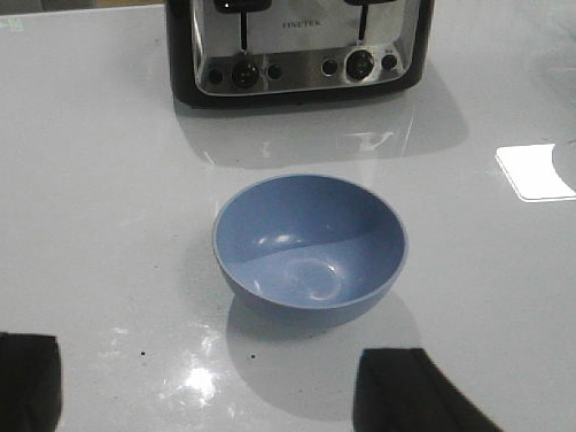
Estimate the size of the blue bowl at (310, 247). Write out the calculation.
True span ≈ 13.0 cm
Edge pixels: (215, 251), (405, 251)
Span in the image = 405 - 215 = 190 px
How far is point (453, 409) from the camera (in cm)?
8.9
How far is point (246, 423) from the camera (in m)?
0.358
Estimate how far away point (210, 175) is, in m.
0.535
